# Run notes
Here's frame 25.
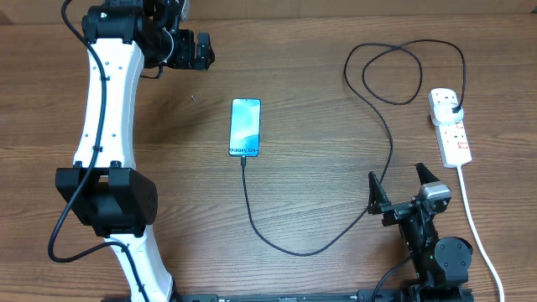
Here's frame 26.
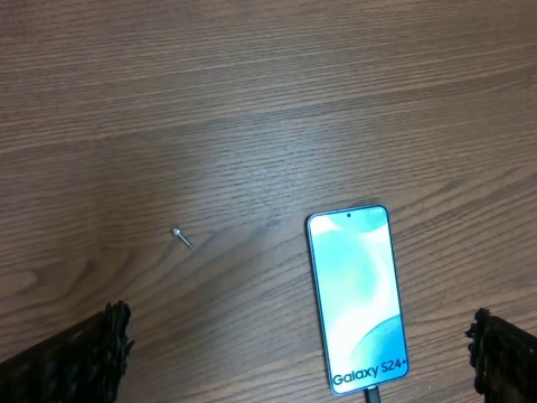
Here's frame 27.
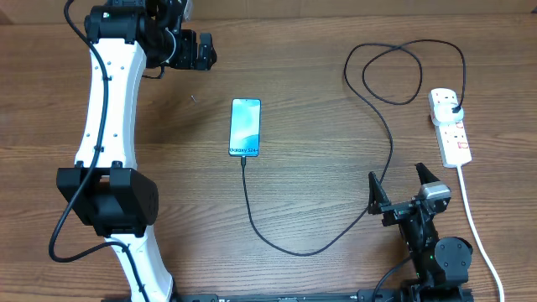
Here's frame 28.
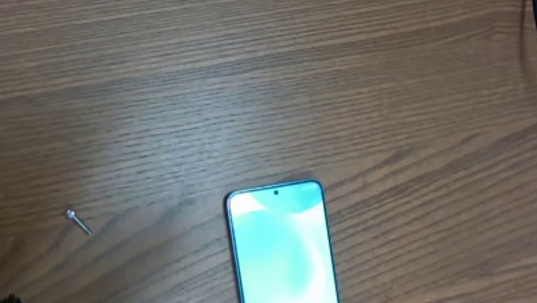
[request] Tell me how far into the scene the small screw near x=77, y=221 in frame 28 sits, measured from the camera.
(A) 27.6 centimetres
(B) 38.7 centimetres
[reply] A
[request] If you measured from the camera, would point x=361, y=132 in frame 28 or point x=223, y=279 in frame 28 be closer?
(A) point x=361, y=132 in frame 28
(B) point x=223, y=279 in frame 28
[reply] B
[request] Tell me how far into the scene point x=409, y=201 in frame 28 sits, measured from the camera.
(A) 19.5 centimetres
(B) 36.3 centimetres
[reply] B
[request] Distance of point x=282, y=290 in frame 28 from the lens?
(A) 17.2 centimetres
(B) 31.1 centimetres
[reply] B
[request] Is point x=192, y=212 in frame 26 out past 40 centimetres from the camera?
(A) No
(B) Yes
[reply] A
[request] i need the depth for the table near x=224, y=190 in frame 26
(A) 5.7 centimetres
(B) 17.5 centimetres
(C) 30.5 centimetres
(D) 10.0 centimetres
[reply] C
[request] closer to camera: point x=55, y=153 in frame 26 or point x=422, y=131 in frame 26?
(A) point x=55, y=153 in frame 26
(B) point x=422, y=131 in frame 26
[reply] A
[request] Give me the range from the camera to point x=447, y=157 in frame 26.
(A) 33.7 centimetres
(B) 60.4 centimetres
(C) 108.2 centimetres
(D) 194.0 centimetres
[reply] A
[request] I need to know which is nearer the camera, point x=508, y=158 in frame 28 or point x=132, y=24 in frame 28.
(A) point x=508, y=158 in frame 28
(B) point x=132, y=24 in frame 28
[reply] B
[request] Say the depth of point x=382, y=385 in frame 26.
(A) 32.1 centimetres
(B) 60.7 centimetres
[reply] A
